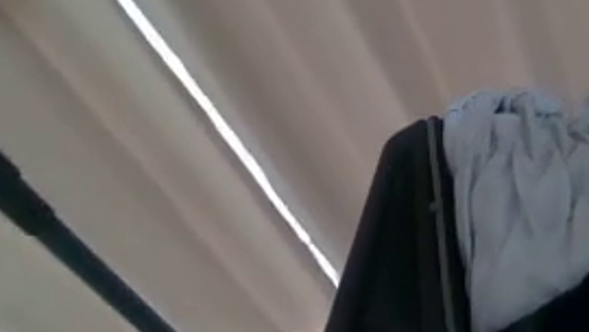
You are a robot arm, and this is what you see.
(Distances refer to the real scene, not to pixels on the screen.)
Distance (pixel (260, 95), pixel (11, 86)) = 27.9 cm
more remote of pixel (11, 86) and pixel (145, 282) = pixel (145, 282)
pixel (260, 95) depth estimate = 92.8 cm
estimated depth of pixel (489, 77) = 99.4 cm
